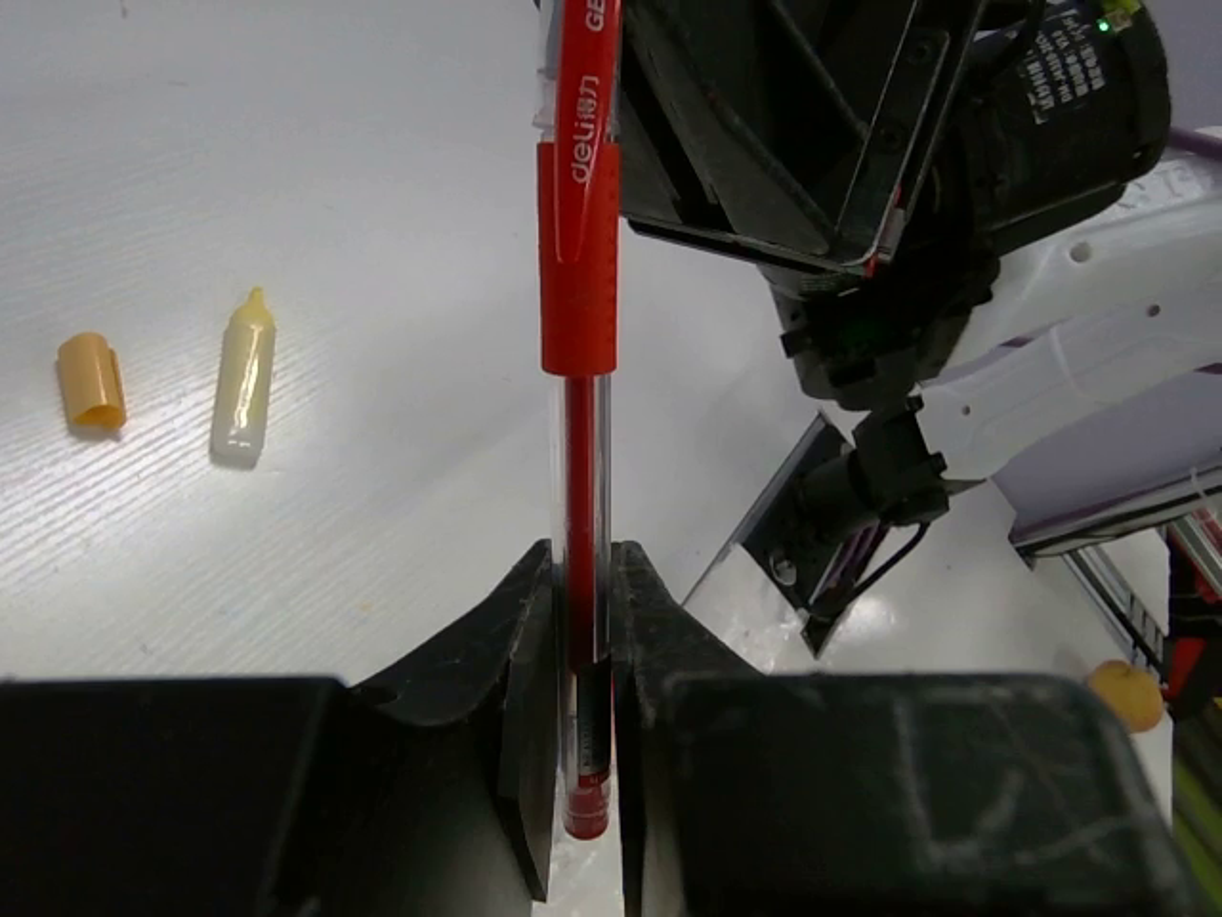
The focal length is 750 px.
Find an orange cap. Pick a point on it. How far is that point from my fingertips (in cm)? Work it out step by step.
Where the fingertips would meet: pixel (587, 551), depth ≈ 14.9 cm
Orange cap: pixel (90, 383), depth ≈ 33.5 cm
Ahead = object depth - fingertip depth = 33.5 - 14.9 = 18.6 cm
Right of the fingertips ≈ -23.2 cm
Down from the fingertips ≈ -5.5 cm
Total distance = sqrt(ahead^2 + right^2 + down^2) = sqrt(18.6^2 + (-23.2)^2 + (-5.5)^2) = 30.2 cm
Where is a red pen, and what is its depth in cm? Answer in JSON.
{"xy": [579, 153], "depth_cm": 8.0}
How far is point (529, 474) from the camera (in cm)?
48.5
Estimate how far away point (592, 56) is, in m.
0.077
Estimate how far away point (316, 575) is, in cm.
38.0
